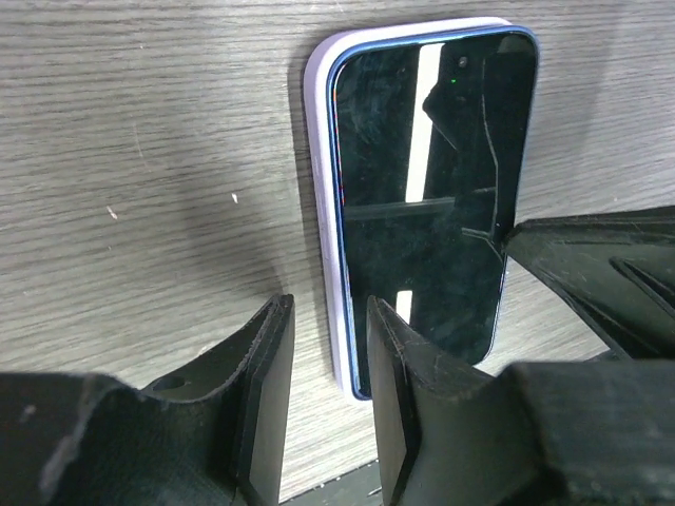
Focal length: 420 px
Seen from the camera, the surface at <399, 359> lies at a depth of 88 mm.
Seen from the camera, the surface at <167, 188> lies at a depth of 119 mm.
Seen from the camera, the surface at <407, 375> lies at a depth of 79 mm.
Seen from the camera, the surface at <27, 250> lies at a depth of 111 mm.
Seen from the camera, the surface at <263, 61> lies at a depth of 115 mm.
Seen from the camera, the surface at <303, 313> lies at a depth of 163 mm.
